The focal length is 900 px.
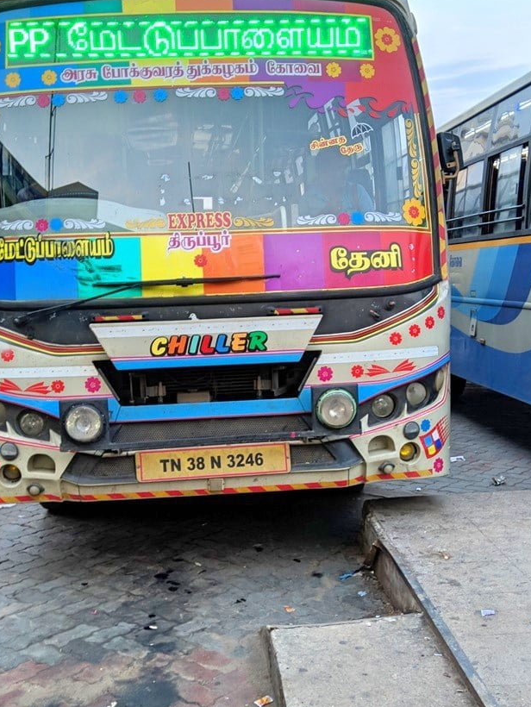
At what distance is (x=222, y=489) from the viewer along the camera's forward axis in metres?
4.99

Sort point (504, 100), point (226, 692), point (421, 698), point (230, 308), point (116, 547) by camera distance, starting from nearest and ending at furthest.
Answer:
point (421, 698), point (226, 692), point (230, 308), point (116, 547), point (504, 100)

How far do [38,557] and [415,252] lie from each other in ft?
10.5

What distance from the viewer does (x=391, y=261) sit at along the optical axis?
5.10m

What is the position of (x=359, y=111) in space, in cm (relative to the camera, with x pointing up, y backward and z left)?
(136, -516, -53)

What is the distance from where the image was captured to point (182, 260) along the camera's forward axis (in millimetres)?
4861

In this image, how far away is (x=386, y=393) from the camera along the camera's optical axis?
16.8 ft

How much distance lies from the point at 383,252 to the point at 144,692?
2671mm

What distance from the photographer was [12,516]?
6.98 m

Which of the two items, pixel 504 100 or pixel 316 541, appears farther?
pixel 504 100

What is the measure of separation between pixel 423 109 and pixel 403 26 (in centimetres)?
50

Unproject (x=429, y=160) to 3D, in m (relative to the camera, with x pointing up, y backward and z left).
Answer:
(1.11, -5.28, -0.95)

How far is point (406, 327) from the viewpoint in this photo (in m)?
5.12

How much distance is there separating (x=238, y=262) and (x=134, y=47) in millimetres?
1330

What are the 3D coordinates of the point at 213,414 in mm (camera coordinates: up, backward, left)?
(-339, -4954, 289)

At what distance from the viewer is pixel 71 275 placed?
190 inches

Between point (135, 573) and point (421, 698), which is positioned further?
point (135, 573)

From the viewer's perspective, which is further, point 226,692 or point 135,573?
point 135,573

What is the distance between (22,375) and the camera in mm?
4844

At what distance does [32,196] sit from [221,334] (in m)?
1.27

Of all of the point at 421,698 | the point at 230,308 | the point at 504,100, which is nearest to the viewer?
the point at 421,698

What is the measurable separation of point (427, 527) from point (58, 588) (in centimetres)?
228

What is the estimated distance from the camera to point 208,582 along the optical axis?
5.39 m
